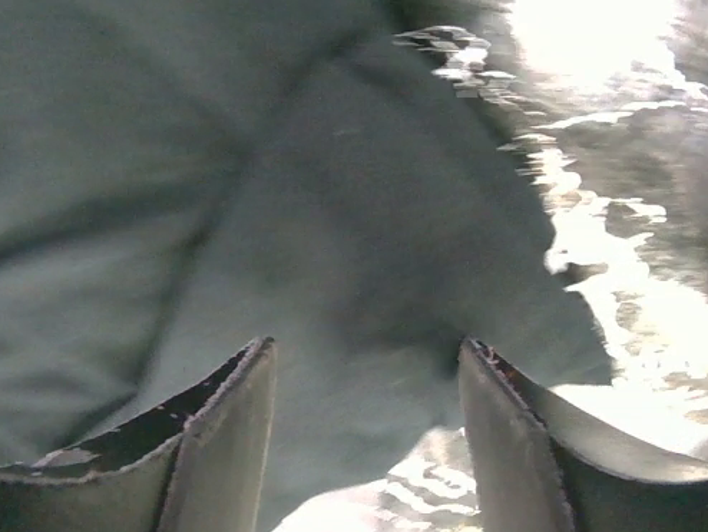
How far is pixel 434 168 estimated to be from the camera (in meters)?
0.161

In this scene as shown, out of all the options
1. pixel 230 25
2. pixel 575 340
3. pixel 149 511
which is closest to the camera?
pixel 149 511

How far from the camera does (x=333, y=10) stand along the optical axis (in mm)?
142

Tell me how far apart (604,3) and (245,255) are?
0.124 meters

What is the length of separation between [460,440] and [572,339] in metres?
0.070

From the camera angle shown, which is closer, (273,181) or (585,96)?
(585,96)

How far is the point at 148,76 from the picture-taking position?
160 millimetres

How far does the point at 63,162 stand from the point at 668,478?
17.9 cm

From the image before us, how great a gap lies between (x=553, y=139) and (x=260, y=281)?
4.02 inches

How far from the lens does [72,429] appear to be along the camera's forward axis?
242 mm

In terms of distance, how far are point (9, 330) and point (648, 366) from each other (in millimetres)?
237

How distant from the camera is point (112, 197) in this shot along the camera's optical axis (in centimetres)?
18.1

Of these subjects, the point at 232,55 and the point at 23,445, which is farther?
the point at 23,445

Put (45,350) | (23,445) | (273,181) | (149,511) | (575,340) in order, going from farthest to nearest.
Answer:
(23,445), (45,350), (575,340), (273,181), (149,511)

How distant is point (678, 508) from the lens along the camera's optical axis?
44mm

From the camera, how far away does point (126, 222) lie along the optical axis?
0.185m

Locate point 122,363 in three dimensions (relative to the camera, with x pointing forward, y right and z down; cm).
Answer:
(22.0, -9.0, 3.8)

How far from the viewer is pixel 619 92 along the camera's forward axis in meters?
0.147

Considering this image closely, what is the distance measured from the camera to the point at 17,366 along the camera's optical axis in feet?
0.737

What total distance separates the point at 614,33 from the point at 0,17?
6.37 inches

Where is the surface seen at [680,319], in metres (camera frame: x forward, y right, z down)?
(0.185, 0.110, 0.018)

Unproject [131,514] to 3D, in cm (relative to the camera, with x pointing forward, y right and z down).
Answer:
(6.3, -2.5, 2.8)

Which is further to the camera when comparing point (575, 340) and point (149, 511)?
point (575, 340)
